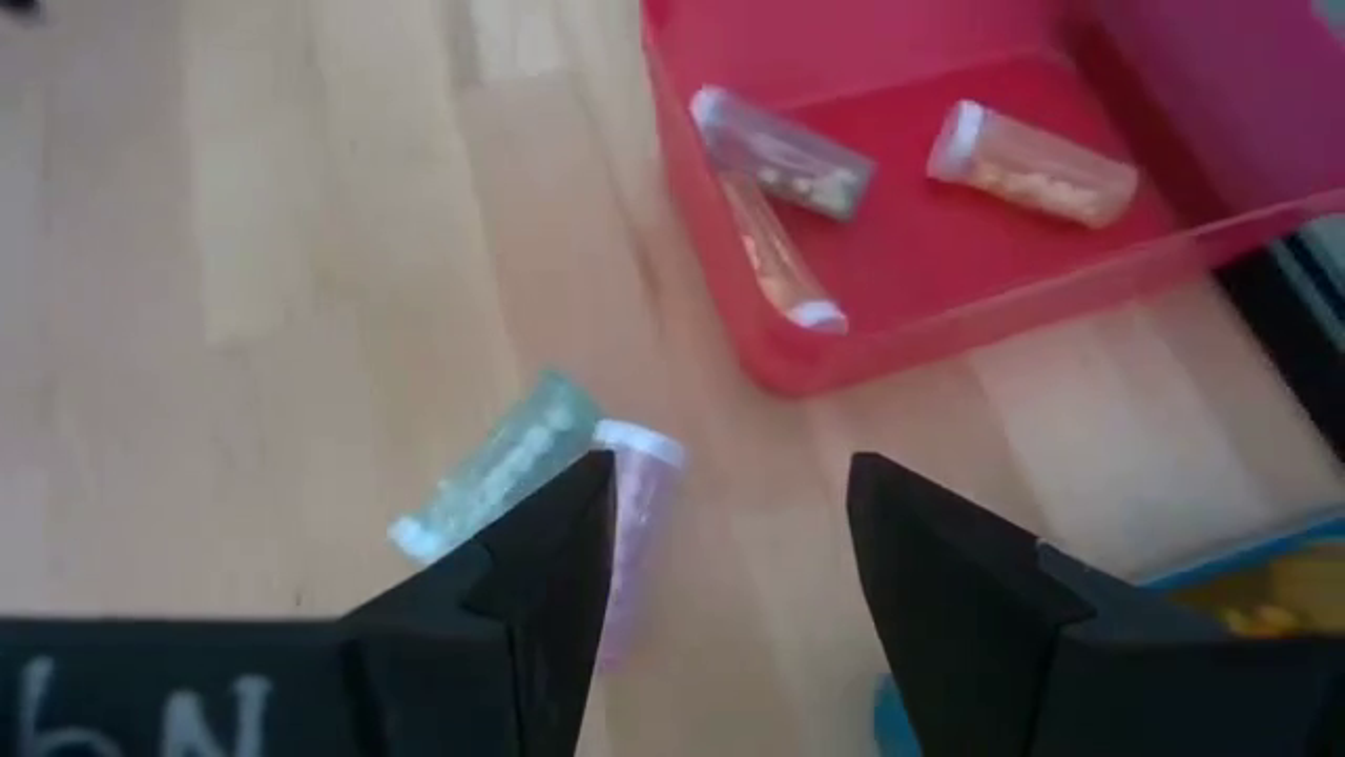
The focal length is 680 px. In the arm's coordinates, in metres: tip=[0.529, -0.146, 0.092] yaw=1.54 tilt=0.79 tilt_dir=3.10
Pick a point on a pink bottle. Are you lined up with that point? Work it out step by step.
Pink bottle: at (633, 528)
Going straight down, the gripper lands at: (703, 581)
Gap right in the picture ≈ -0.019 m
Gap up in the picture ≈ 0.011 m
Picture right, in the arm's axes = (cos(yaw), sin(yaw)) = (cos(1.54), sin(1.54)) = (0.031, 1.000)
Picture up, in the arm's axes = (-sin(yaw), cos(yaw)) = (-1.000, 0.031)
Move = gap right × picture right + gap up × picture up = -0.019 × (0.031, 1.000) + 0.011 × (-1.000, 0.031) = (-0.012, -0.019) m
New position = tip + move = (0.529, -0.146) + (-0.012, -0.019) = (0.517, -0.165) m
Length of the move = √((-0.012)² + (-0.019)²) = 0.022 m
Lined up (within 0.02 m)? 0.022 ≥ 0.02, so no
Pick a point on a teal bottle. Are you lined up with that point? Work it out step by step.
Teal bottle: at (494, 467)
Going straight down, the gripper lands at: (703, 581)
Gap right in the picture ≈ -0.058 m
Gap up in the picture ≈ 0.027 m
Picture right, in the arm's axes = (cos(yaw), sin(yaw)) = (cos(1.54), sin(1.54)) = (0.031, 1.000)
Picture up, in the arm's axes = (-sin(yaw), cos(yaw)) = (-1.000, 0.031)
Move = gap right × picture right + gap up × picture up = -0.058 × (0.031, 1.000) + 0.027 × (-1.000, 0.031) = (-0.029, -0.057) m
New position = tip + move = (0.529, -0.146) + (-0.029, -0.057) = (0.500, -0.203) m
Length of the move = √((-0.029)² + (-0.057)²) = 0.064 m
Lined up (within 0.02 m)? 0.064 ≥ 0.02, so no
